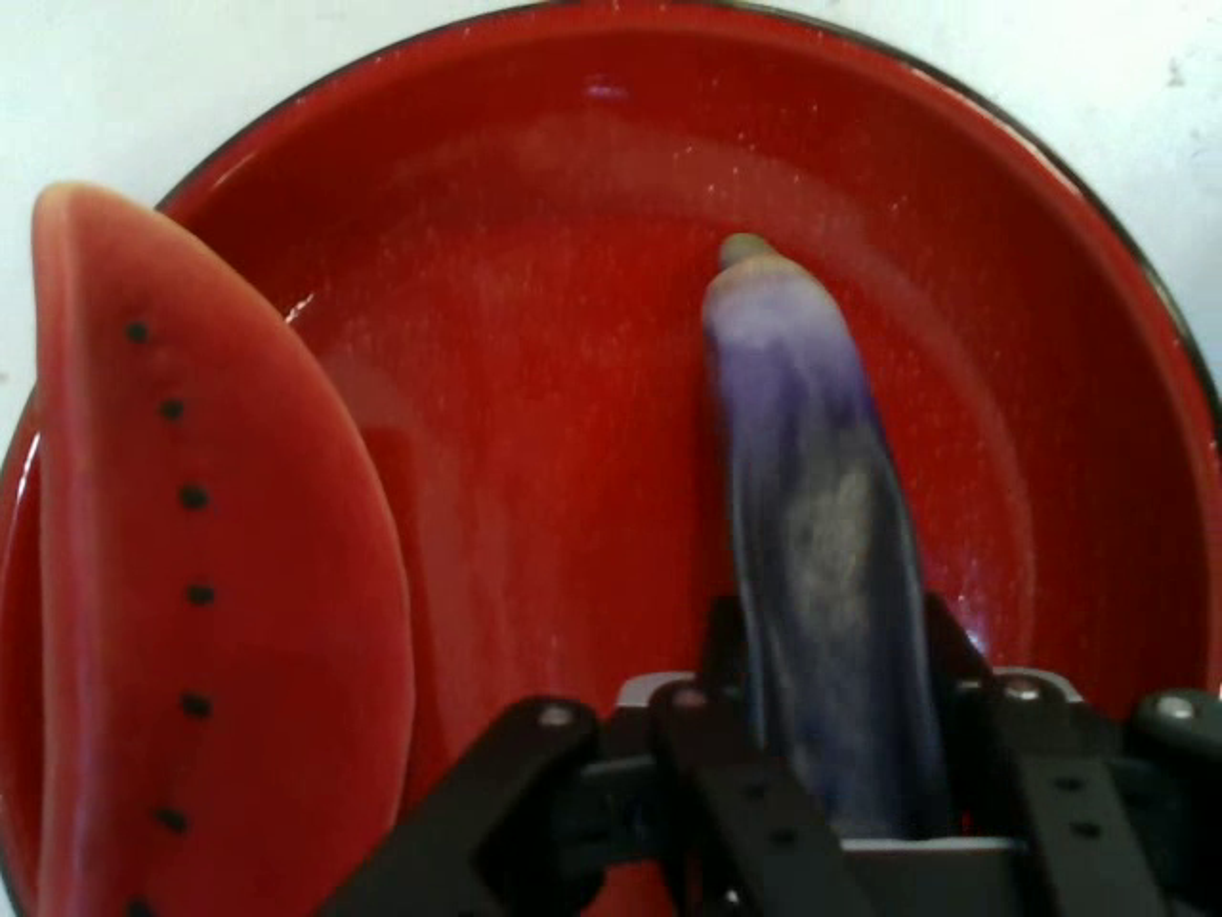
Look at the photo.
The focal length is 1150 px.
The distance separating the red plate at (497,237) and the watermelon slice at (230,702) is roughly 13 centimeters.
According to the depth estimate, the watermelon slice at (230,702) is 20 centimeters from the camera.
